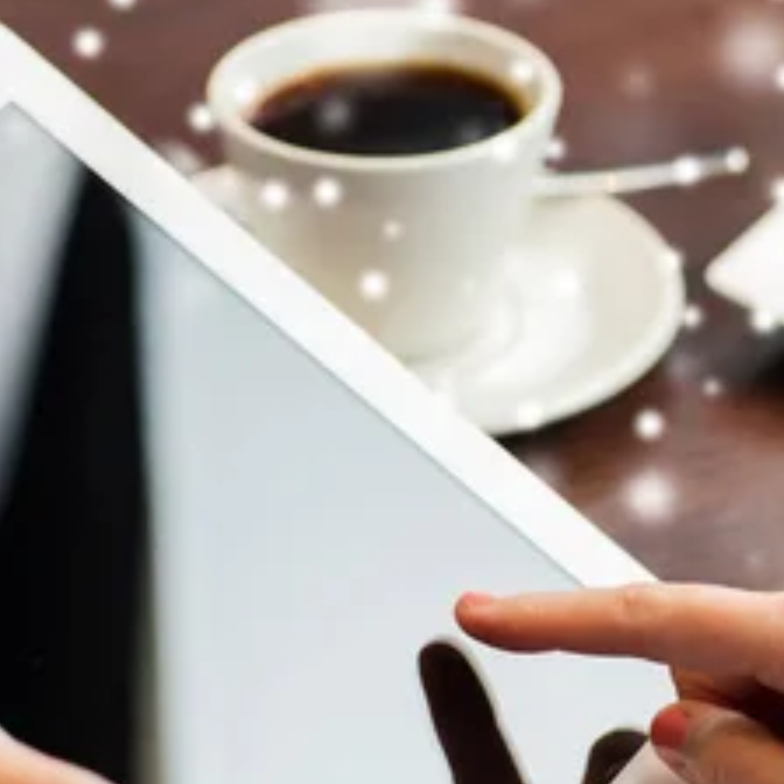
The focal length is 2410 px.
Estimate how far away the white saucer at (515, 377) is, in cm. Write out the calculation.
Endpoints: (229, 214), (673, 248)
Actual span ~ 17.9 cm
Apparent span = sqrt((673 - 229)**2 + (248 - 214)**2) = 445 px
Depth = focal length * actual span / apparent span = 2410 * 17.9 / 445 = 96.9 cm
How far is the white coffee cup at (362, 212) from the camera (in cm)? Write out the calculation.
Endpoints: (205, 99), (563, 99)
Actual span ~ 13.8 cm
Apparent span = 563 - 205 = 358 px
Depth = focal length * actual span / apparent span = 2410 * 13.8 / 358 = 92.9 cm
